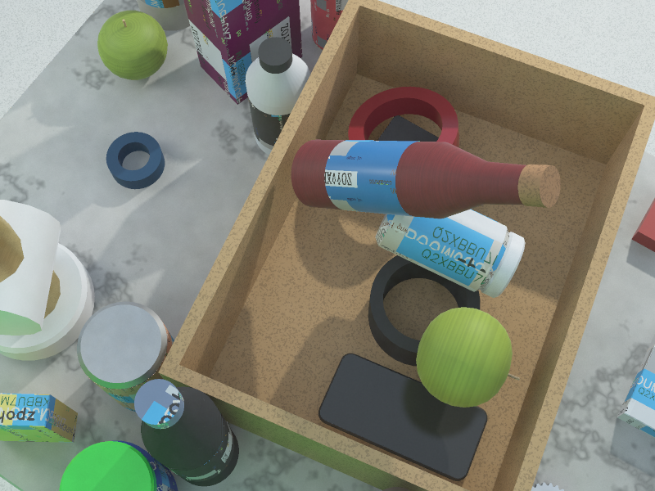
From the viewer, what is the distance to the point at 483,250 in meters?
0.73

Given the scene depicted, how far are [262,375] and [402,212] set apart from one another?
22.4 centimetres

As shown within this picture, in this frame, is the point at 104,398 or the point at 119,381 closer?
the point at 119,381

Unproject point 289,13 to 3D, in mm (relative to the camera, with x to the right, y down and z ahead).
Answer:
(-37, -228, 848)

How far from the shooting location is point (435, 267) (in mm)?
744

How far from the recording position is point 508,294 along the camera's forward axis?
0.83m

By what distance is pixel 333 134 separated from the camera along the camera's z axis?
2.934 ft

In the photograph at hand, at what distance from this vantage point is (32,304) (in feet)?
2.33

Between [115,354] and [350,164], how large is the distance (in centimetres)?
24.5

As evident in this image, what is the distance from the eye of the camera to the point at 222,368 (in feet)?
2.64

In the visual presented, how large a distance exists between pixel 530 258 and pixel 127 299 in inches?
15.53

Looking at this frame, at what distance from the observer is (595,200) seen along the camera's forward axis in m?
0.85

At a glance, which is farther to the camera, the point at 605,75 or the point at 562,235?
the point at 605,75

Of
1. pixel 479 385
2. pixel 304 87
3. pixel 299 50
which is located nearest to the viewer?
pixel 479 385

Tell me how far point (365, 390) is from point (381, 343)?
0.05m

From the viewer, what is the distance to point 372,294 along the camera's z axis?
780 mm

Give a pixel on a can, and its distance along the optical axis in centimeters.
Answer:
[123,349], 70.2 centimeters

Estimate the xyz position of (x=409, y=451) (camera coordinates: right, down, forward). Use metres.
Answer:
(0.073, 0.183, 0.767)
